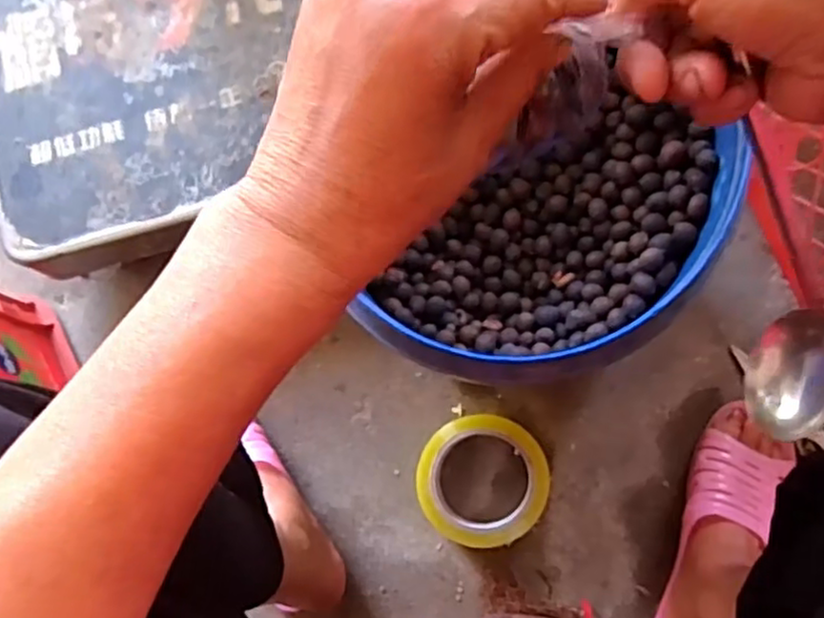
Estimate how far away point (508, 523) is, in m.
0.582
